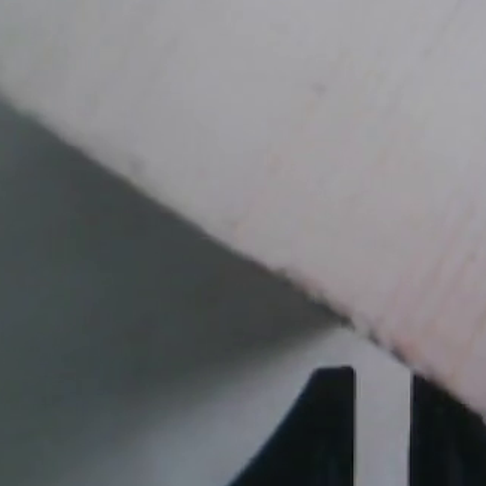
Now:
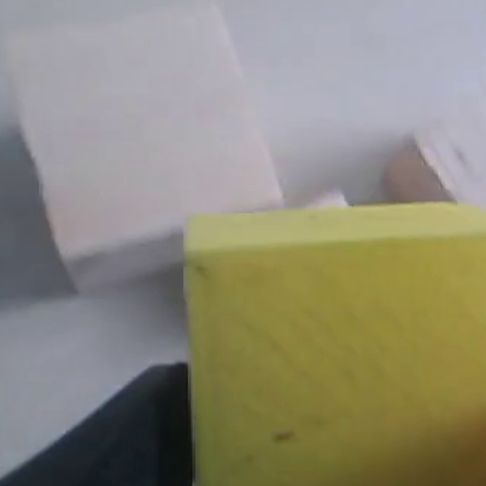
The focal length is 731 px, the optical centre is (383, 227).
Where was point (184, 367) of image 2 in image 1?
on the gripper
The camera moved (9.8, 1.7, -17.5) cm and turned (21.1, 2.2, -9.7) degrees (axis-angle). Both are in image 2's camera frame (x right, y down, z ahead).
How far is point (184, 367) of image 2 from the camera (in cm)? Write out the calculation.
In image 1: it moves with the camera, so can't triangulate
Depth by eye ≈ 11.5 cm
